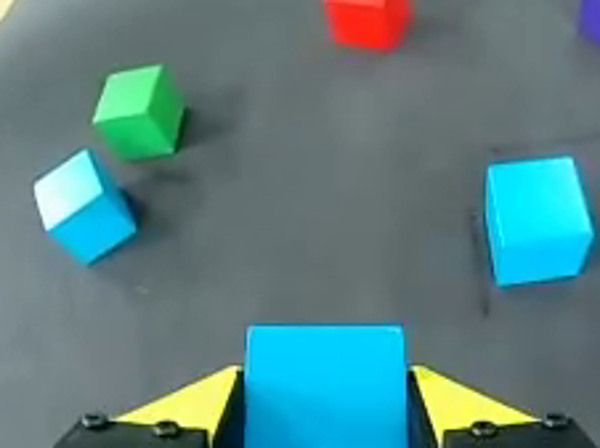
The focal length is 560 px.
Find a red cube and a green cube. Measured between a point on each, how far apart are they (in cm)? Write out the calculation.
Red cube: pixel (367, 3), depth ≈ 24.6 cm
Green cube: pixel (136, 117), depth ≈ 23.1 cm
Gap across the image ≈ 11.3 cm
Depth gap = 24.6 − 23.1 = 1.5 cm
Straight-line distance = √(gap across the image² + depth gap²) = √(11.3² + 1.5²) = 11.4 cm
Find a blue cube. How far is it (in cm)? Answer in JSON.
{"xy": [537, 210], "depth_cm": 16.6}
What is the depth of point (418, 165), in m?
0.222
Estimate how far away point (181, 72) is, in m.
0.287
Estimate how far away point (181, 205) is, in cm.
23.3
